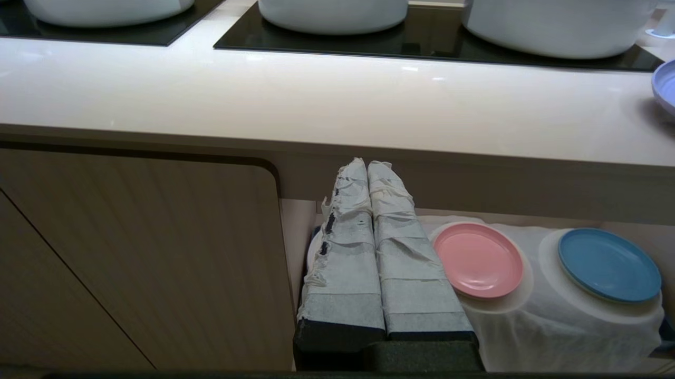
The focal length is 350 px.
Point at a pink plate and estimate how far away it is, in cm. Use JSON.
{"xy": [479, 254], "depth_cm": 81.5}
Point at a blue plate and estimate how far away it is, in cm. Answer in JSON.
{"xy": [610, 266], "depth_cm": 79.7}
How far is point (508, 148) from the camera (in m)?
0.420
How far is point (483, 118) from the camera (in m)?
0.469
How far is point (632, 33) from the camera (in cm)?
59.0
